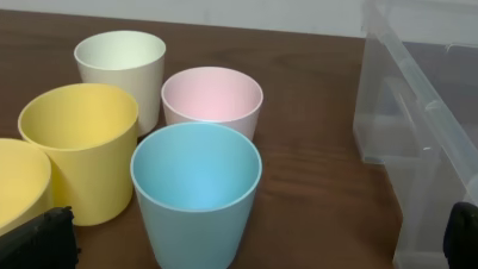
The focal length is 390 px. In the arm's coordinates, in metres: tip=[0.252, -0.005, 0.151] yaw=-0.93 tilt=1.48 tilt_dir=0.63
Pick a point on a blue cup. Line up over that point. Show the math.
Blue cup: at (196, 161)
Where the gripper would land: below the image
Offset right in the image ≈ -0.028 m
Offset up in the image ≈ 0.147 m
Image right, in the arm's axes = (cos(yaw), sin(yaw)) = (cos(-0.93), sin(-0.93)) = (0.598, -0.802)
Image up, in the arm's axes = (-sin(yaw), cos(yaw)) = (0.802, 0.598)
Move = offset right · image right + offset up · image up = -0.028 · (0.598, -0.802) + 0.147 · (0.802, 0.598) = (0.101, 0.110) m
Target = tip + move = (0.252, -0.005) + (0.101, 0.110) = (0.353, 0.105) m
Length of the move = √(0.101² + 0.110²) = 0.149 m
Already lined up (within 0.02 m)? 0.149 ≥ 0.02, so no
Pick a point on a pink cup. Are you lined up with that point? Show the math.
Pink cup: at (211, 94)
Where the gripper would land: below the image
Offset right in the image ≈ -0.025 m
Offset up in the image ≈ 0.249 m
Image right, in the arm's axes = (cos(yaw), sin(yaw)) = (cos(-0.93), sin(-0.93)) = (0.598, -0.802)
Image up, in the arm's axes = (-sin(yaw), cos(yaw)) = (0.802, 0.598)
Move = offset right · image right + offset up · image up = -0.025 · (0.598, -0.802) + 0.249 · (0.802, 0.598) = (0.185, 0.169) m
Target = tip + move = (0.252, -0.005) + (0.185, 0.169) = (0.437, 0.164) m
Length of the move = √(0.185² + 0.169²) = 0.251 m
Lined up (within 0.02 m)? 0.251 ≥ 0.02, so no
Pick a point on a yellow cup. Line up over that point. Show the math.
Yellow cup: at (76, 122)
Where the gripper would land: below the image
Offset right in the image ≈ -0.130 m
Offset up in the image ≈ 0.189 m
Image right, in the arm's axes = (cos(yaw), sin(yaw)) = (cos(-0.93), sin(-0.93)) = (0.598, -0.802)
Image up, in the arm's axes = (-sin(yaw), cos(yaw)) = (0.802, 0.598)
Move = offset right · image right + offset up · image up = -0.130 · (0.598, -0.802) + 0.189 · (0.802, 0.598) = (0.074, 0.217) m
Target = tip + move = (0.252, -0.005) + (0.074, 0.217) = (0.326, 0.212) m
Length of the move = √(0.074² + 0.217²) = 0.229 m
Already lined up (within 0.02 m)? 0.229 ≥ 0.02, so no
